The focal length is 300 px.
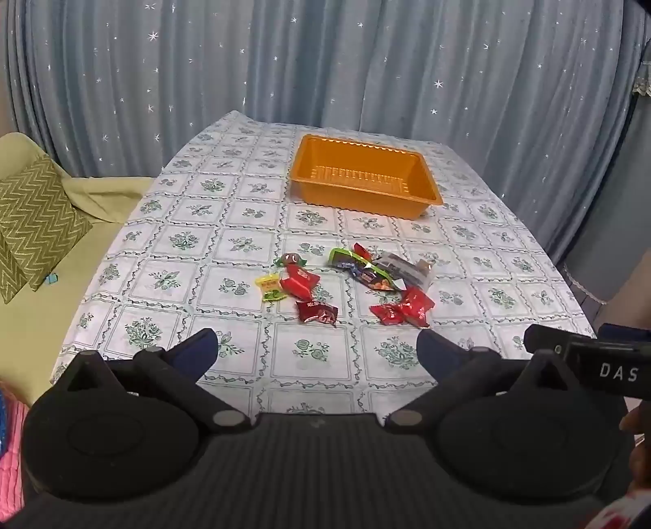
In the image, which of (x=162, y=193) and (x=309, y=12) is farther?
(x=309, y=12)

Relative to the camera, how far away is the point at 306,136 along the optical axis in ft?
2.10

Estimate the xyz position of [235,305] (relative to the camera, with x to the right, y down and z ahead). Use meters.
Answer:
(-0.102, 0.060, 0.365)

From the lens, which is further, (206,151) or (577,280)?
(577,280)

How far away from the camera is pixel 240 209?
52.2cm

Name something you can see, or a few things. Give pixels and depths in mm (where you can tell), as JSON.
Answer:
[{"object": "clear dark packet", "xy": [401, 266]}, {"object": "floral checked cloth", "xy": [228, 227], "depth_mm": 481}, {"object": "green zigzag cushion", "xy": [36, 215]}, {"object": "green-edged packet", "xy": [358, 264], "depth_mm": 406}, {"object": "empty orange plastic tray", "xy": [423, 205], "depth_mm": 518}]

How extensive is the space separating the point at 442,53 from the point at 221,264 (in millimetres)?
942

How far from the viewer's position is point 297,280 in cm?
36.9

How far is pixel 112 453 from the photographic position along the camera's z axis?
0.04 m

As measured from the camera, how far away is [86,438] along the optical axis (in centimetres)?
4.2

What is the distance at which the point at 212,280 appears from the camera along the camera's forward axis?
0.39m

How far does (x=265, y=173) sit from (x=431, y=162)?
1.568ft

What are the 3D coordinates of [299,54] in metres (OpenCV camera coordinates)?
(-0.059, -0.656, 0.826)

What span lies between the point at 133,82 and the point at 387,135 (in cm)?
92.1

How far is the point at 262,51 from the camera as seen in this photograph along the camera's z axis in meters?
0.80

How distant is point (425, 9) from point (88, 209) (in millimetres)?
1415

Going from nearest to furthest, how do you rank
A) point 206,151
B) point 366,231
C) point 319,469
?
point 319,469 < point 366,231 < point 206,151

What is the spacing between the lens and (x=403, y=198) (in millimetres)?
498
